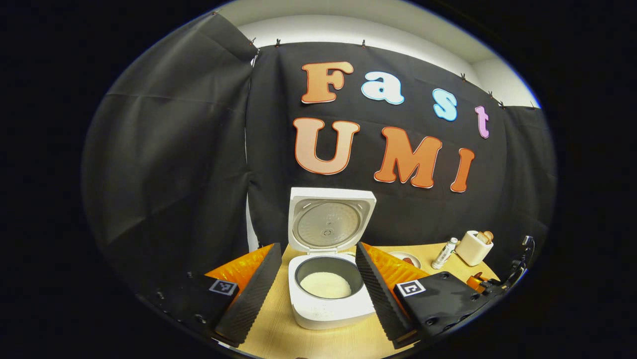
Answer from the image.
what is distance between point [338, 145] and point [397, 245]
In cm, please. 76.5 cm
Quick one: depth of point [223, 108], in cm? 57.9 cm
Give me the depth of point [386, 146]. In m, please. 0.711 m
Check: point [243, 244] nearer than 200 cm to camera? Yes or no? yes
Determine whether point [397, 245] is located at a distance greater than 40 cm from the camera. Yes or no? yes
